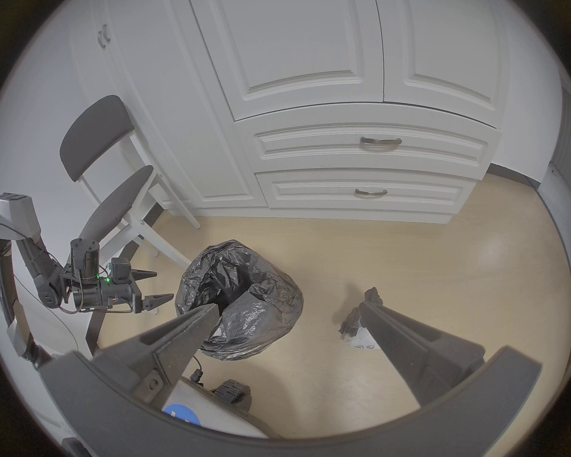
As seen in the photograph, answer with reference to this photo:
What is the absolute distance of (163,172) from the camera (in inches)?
24.53

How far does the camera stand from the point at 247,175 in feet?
1.803

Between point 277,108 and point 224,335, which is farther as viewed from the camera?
point 277,108

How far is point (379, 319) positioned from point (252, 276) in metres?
0.300

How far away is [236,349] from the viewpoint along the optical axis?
225 millimetres

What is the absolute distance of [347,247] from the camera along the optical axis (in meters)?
0.563

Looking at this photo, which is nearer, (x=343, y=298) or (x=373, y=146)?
(x=373, y=146)

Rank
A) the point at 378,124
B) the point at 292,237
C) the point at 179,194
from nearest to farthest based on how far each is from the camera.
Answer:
the point at 378,124 → the point at 292,237 → the point at 179,194

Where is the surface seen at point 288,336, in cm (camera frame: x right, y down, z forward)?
(1.0, 32.8, 41.9)

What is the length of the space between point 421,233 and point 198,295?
0.793 meters

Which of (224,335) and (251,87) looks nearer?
(224,335)

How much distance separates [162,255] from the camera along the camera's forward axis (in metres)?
0.764

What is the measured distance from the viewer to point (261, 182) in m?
0.564

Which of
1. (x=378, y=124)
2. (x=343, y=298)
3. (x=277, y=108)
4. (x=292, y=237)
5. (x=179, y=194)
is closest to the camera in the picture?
(x=378, y=124)

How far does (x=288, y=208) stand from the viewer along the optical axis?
2.168ft

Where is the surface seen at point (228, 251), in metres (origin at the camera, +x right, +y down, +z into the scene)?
(-0.139, 0.057, 0.366)

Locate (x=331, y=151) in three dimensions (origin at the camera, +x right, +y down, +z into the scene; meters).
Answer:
(0.129, -0.216, 0.403)

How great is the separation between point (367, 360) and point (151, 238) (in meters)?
0.689

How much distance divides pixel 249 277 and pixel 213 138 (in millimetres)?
449

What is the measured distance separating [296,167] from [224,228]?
49.8 cm

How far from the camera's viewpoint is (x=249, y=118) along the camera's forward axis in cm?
37.3

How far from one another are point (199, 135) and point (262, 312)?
1.823ft

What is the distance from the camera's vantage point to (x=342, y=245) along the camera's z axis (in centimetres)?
57.3
